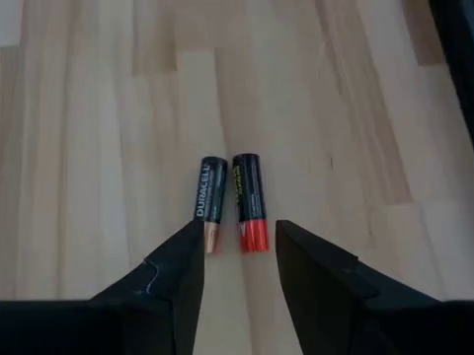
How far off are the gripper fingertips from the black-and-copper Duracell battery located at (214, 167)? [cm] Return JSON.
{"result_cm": 5.9}

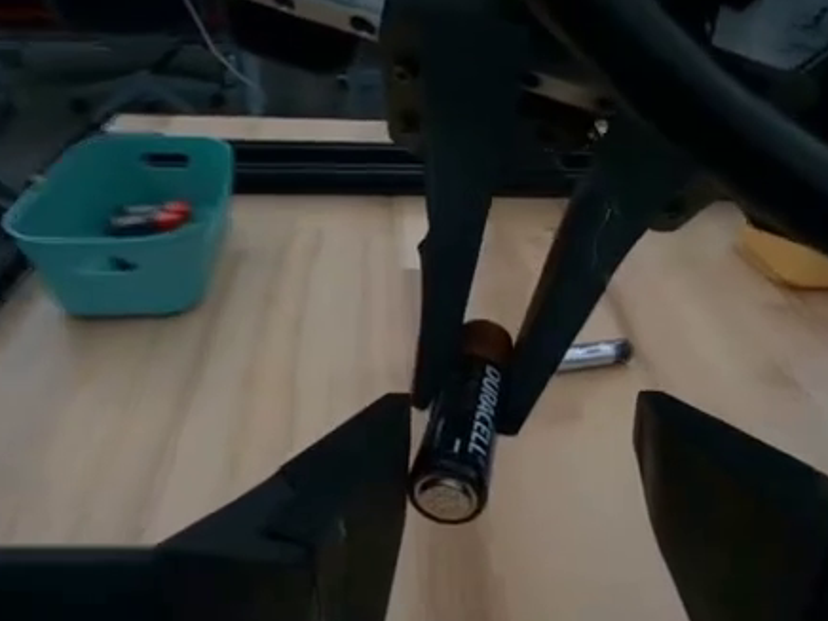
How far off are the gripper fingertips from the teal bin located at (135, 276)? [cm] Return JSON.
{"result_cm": 31.5}

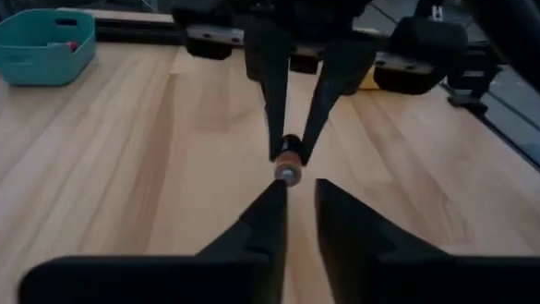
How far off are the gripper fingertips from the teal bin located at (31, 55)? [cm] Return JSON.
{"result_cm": 42.8}

